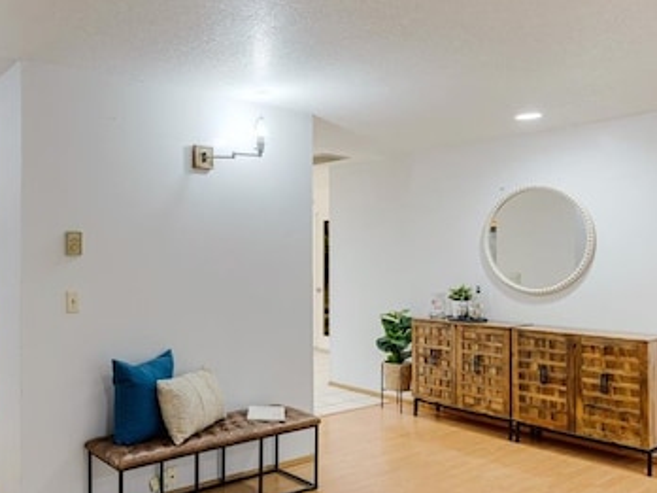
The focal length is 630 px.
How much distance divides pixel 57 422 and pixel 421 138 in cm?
360

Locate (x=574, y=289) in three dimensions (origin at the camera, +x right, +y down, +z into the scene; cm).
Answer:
(175, 32, 496)

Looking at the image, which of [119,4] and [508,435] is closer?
[119,4]

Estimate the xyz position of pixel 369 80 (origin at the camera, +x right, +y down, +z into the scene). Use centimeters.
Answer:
(20, -89, 345)

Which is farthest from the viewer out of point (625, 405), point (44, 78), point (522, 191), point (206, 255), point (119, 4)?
point (522, 191)

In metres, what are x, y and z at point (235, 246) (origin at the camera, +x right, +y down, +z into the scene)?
(-0.57, 0.00, 3.72)

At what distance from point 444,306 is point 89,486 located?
3414 mm

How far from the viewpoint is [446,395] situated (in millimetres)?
5263

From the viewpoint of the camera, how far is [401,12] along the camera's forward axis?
2517 millimetres

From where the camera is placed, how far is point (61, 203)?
2.94 metres

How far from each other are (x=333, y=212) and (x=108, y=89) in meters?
3.76

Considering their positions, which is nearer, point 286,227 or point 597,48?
point 597,48

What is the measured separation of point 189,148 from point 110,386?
1382 millimetres

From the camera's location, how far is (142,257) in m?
3.26

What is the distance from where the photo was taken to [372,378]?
20.5ft

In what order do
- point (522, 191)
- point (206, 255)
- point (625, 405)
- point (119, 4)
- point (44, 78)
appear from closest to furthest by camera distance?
point (119, 4) < point (44, 78) < point (206, 255) < point (625, 405) < point (522, 191)

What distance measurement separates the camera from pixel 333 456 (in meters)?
4.29

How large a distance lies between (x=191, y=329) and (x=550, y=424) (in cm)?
266

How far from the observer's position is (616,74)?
360cm

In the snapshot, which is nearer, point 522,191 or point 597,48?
point 597,48

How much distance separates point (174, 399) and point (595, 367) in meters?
2.84

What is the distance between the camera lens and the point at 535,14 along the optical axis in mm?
2626

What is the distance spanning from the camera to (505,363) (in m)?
4.89
